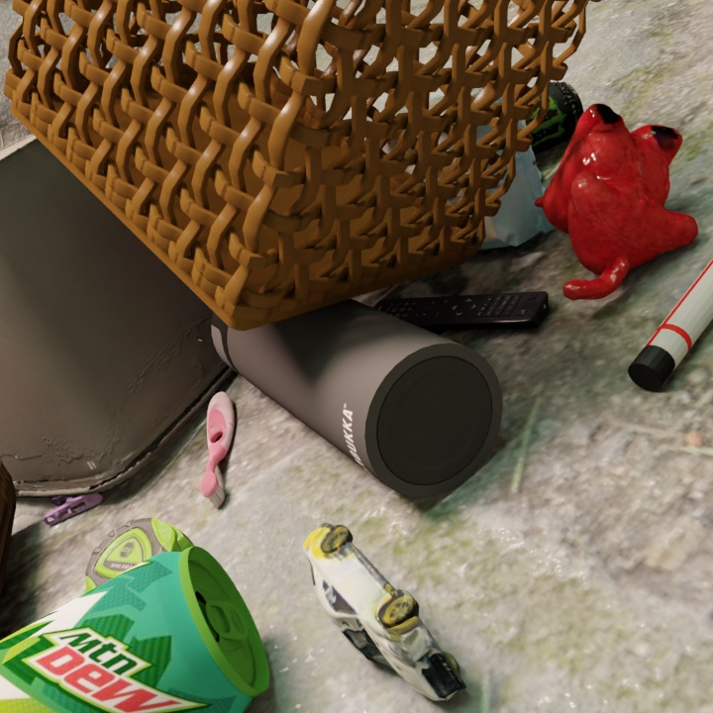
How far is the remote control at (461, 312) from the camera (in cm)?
60.8
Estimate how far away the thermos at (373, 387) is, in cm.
56.3
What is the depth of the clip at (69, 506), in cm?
66.5
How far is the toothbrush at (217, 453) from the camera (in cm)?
62.5
